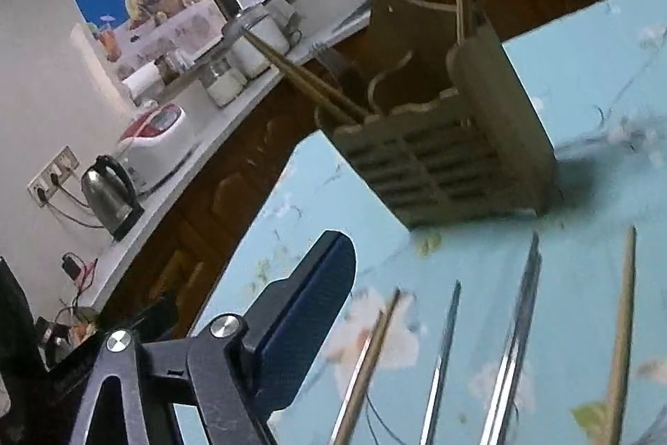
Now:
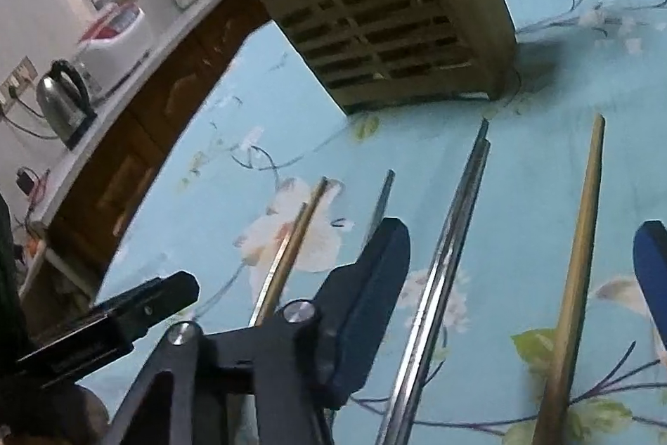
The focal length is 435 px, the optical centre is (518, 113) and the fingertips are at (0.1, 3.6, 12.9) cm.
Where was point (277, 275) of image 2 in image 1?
[362, 374]
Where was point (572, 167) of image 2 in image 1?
[611, 273]
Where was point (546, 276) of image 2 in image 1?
[595, 362]
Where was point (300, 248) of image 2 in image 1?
[381, 350]
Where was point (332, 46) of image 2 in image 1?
[395, 175]
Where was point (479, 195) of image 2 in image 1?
[536, 300]
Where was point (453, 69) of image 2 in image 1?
[504, 193]
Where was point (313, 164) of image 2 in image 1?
[384, 276]
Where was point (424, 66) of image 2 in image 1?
[478, 192]
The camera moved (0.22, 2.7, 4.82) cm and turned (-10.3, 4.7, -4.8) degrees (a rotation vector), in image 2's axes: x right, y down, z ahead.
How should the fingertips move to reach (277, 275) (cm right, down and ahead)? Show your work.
Match in image 1: (362, 374)
Lens distortion: too large to triangulate
Depth ≈ 22.4 cm
Right of the camera ≈ -14.9 cm
Down from the camera ≈ 10.0 cm
From the fingertips = (right, down, depth) - fingertips = (-14.9, 10.0, 22.4) - (0.1, 3.6, 12.9) = (-15.0, 6.4, 9.5) cm
Is that point where the fingertips would close? no
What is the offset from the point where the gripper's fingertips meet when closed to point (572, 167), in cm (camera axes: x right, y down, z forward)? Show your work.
Match in image 1: (611, 273)
Lens distortion: too large to triangulate
Depth ≈ 21.2 cm
Right of the camera = (x - centre x) · depth / focal length = (572 - 518) · 21.2 / 435 = 2.6 cm
Down from the camera = (y - centre y) · depth / focal length = (167 - 113) · 21.2 / 435 = 2.6 cm
From the fingertips = (right, down, depth) - fingertips = (2.6, 2.6, 21.2) - (0.1, 3.6, 12.9) = (2.5, -1.0, 8.3) cm
Is that point where the fingertips would close? no
